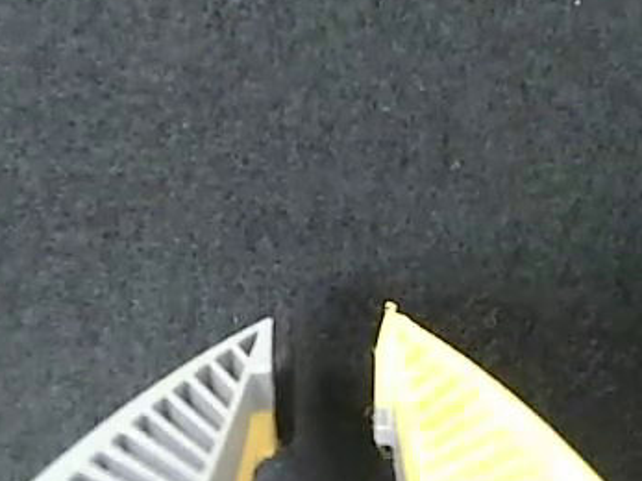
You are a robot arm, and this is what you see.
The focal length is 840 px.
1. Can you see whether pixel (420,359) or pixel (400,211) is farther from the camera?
In terms of distance to the camera, between pixel (420,359) and pixel (400,211) the larger belongs to pixel (400,211).
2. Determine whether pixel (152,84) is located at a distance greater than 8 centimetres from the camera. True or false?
true
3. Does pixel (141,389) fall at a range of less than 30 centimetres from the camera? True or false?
true
